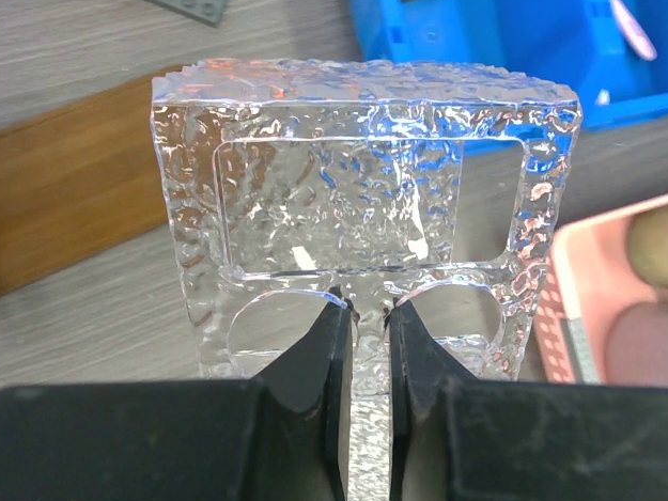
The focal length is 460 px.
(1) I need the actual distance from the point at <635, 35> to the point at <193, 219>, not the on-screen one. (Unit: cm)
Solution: Around 46.3 cm.
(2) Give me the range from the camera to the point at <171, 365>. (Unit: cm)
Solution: It's roughly 36.0 cm from the lens.
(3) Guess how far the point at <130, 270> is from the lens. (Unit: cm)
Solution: Maybe 36.0 cm.
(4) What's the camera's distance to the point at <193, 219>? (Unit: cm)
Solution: It's 11.5 cm away.
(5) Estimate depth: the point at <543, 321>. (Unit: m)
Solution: It's roughly 0.373 m from the lens.
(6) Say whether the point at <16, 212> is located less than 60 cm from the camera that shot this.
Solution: yes
